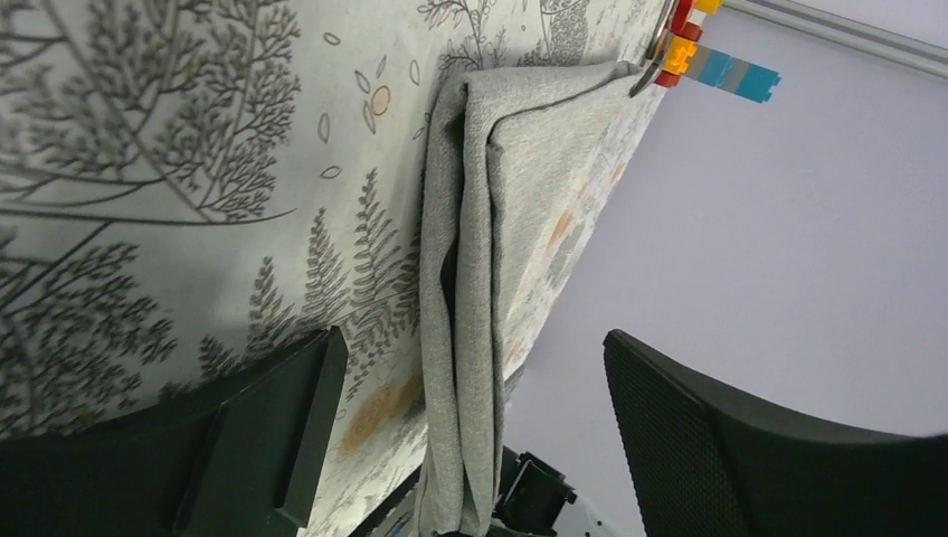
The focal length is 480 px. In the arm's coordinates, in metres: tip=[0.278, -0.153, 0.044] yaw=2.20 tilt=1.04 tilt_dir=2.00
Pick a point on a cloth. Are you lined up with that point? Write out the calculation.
Cloth: at (521, 118)
Where the gripper would land, going straight down: (371, 279)
Offset right in the image ≈ 0.068 m
Offset up in the image ≈ 0.025 m
Image right, in the arm's axes = (cos(yaw), sin(yaw)) = (cos(2.20), sin(2.20)) = (-0.589, 0.808)
Image up, in the arm's axes = (-sin(yaw), cos(yaw)) = (-0.808, -0.589)
Move = offset right × image right + offset up × image up = 0.068 × (-0.589, 0.808) + 0.025 × (-0.808, -0.589) = (-0.060, 0.040) m
Goal = tip + move = (0.278, -0.153) + (-0.060, 0.040) = (0.218, -0.113) m
Distance to move = √((-0.060)² + 0.040²) = 0.072 m
Lined up (within 0.02 m)? 0.072 ≥ 0.02, so no
